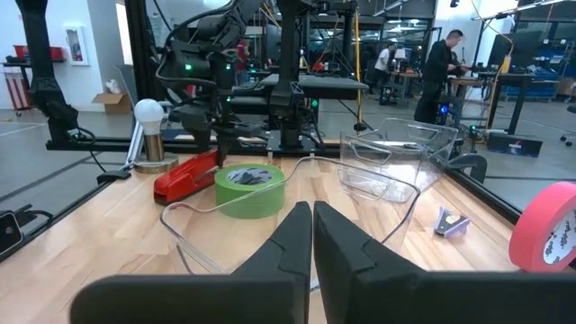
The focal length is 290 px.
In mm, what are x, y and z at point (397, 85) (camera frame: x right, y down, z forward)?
(2060, -1448, 5341)

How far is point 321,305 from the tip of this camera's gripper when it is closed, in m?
0.239

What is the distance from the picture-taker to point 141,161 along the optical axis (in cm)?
65.7

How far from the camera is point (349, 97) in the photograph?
1.234m

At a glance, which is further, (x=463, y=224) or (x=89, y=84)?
(x=89, y=84)

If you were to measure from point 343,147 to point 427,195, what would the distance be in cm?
19.2

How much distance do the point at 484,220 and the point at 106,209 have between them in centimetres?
63.1

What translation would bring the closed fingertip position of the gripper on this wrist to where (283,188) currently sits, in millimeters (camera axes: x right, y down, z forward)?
(-14, 24, 398)

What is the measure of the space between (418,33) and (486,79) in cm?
153.5

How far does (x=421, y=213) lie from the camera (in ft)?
1.639

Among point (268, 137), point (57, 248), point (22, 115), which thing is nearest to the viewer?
point (57, 248)

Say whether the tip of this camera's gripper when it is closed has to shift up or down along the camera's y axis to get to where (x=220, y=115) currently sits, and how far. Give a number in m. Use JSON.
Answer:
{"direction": "up", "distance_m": 0.109}

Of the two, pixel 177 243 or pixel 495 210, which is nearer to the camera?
pixel 177 243

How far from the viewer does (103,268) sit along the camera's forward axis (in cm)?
35.0

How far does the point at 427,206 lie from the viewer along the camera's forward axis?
1.723 ft

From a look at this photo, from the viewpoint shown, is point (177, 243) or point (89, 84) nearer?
point (177, 243)

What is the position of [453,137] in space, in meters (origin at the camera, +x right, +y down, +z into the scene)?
(0.376, -0.060, 0.649)

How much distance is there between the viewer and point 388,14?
202.02 inches

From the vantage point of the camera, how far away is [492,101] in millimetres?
3952

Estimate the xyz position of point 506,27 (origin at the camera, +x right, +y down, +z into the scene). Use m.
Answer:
(3.488, -2.153, 4.559)

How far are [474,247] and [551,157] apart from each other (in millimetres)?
4429

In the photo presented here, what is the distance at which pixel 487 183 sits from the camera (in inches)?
111.08

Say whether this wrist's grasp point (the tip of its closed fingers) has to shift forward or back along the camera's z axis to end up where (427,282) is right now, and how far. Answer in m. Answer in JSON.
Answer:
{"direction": "back", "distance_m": 0.071}

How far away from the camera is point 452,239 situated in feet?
1.406

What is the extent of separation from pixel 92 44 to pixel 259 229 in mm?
5861

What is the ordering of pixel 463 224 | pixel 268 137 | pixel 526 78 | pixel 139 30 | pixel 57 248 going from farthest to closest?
pixel 526 78 → pixel 268 137 → pixel 139 30 → pixel 463 224 → pixel 57 248

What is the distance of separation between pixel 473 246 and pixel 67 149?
93.7cm
